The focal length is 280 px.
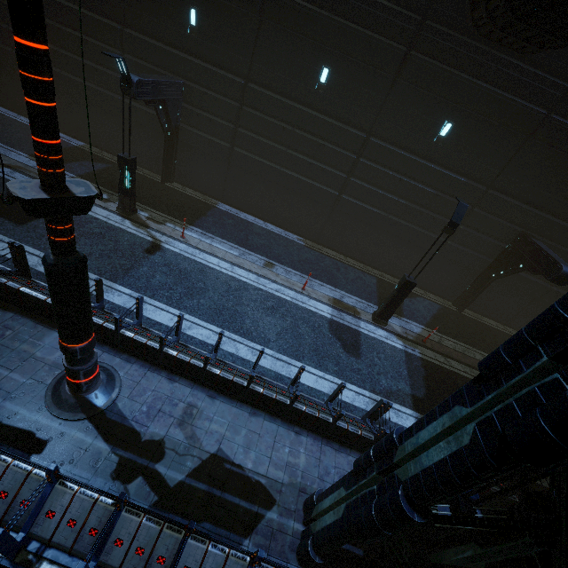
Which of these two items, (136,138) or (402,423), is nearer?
(402,423)

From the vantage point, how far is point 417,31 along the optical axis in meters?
10.9

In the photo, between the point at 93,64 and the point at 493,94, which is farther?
the point at 93,64

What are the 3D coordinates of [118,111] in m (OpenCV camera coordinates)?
(-8.54, -8.90, 14.65)

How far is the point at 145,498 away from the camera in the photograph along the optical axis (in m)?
5.57

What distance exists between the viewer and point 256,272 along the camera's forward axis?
12.3 meters

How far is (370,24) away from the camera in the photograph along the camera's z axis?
10.8 meters

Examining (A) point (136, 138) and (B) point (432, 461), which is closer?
(B) point (432, 461)

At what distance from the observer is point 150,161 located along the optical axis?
15969mm

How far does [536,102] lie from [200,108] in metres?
14.3

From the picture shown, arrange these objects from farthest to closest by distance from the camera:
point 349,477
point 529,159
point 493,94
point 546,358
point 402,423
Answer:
point 529,159 → point 493,94 → point 402,423 → point 349,477 → point 546,358

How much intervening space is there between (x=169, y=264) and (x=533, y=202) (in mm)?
16180

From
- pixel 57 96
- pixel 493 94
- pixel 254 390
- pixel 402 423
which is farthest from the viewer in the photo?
pixel 57 96

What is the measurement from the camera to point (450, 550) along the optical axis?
549cm

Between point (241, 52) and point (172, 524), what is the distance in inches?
628

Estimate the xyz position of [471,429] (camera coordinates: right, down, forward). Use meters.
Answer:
(1.99, 1.55, 3.01)

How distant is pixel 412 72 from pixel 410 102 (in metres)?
1.05

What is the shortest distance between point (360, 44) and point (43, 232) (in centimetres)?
1378

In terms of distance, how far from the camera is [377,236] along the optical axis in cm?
1544

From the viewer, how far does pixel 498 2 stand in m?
7.81

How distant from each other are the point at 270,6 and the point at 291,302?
459 inches

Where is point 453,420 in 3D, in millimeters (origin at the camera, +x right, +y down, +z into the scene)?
(1966, 1584, 3303)

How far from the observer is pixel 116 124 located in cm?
1527
